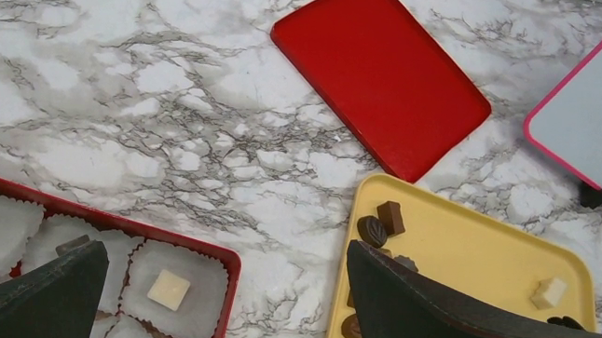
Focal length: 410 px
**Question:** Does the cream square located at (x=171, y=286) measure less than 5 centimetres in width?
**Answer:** Yep.

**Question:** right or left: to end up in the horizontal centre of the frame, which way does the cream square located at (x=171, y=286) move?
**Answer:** right

